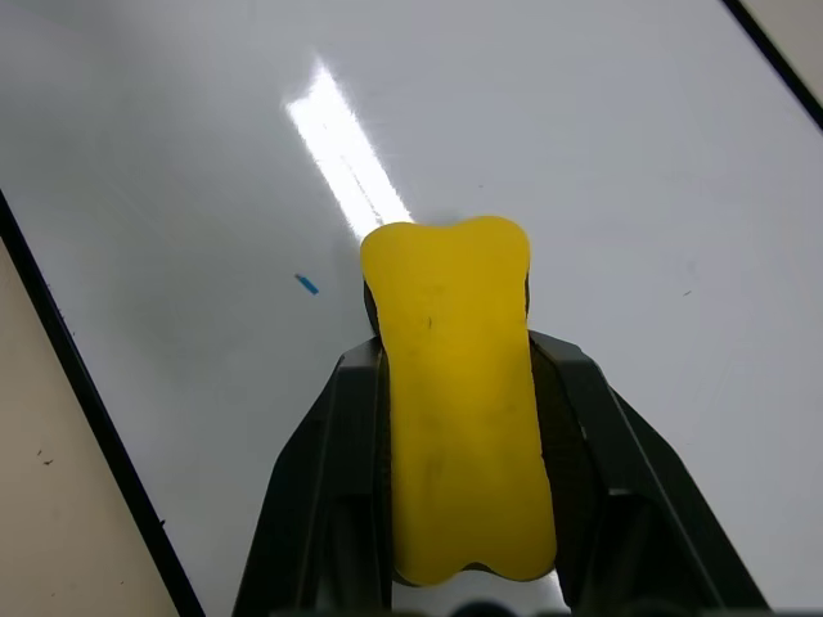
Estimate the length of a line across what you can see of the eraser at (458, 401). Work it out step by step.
Actual size ≈ 5.8 cm
Opposite edges: (443, 226), (473, 564)
Size in the image = √((473 − 443)² + (564 − 226)²) = 339 px
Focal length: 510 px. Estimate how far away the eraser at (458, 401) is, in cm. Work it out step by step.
Depth = focal length × actual size ÷ size in the image = 510 × 5.8 ÷ 339 = 8.7 cm
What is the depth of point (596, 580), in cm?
6.7
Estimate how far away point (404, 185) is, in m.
0.132
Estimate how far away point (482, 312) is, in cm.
9.0
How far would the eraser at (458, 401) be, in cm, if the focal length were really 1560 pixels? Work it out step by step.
Depth = focal length × actual size ÷ size in the image = 1560 × 5.8 ÷ 339 = 26.7 cm
